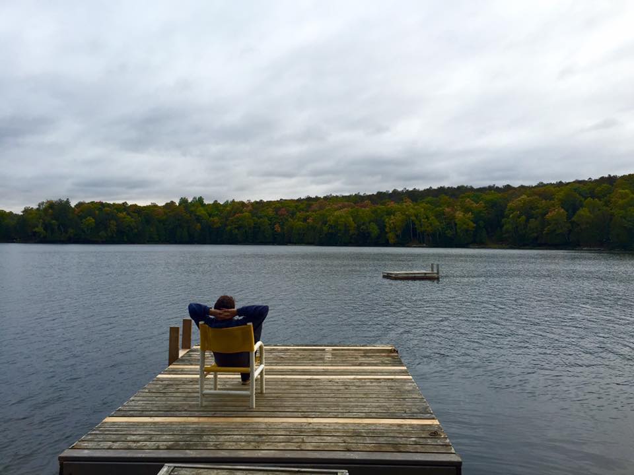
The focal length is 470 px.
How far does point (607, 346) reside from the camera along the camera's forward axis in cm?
1686

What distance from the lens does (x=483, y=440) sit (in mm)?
8898

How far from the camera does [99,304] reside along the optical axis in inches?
1013

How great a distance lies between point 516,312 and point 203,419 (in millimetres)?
22129

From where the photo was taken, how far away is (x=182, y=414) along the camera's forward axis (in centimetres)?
616

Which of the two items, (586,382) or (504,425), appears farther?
(586,382)

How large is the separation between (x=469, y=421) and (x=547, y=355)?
7.21 metres

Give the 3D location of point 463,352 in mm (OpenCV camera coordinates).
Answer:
(4938, 3873, 15797)

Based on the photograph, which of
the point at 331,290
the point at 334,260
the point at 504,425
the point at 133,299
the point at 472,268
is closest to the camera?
the point at 504,425

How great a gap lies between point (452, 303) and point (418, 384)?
16.3 meters

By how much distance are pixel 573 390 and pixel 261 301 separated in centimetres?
1908

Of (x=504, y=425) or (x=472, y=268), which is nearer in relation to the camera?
(x=504, y=425)

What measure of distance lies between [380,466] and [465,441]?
15.2ft

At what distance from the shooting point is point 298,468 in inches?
191

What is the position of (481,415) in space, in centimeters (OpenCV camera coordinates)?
(355, 385, 1012)

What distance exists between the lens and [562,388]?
12.0 metres

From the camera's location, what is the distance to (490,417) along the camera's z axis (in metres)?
10.1

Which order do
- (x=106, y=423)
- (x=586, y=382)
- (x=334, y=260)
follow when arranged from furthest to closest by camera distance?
(x=334, y=260)
(x=586, y=382)
(x=106, y=423)

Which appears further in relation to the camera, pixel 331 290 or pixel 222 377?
pixel 331 290

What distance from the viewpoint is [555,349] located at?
1620cm

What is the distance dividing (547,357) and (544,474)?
8.47 meters

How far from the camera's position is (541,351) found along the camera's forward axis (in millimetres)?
15953

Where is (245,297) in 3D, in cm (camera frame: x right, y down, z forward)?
(-457, 385, 2995)
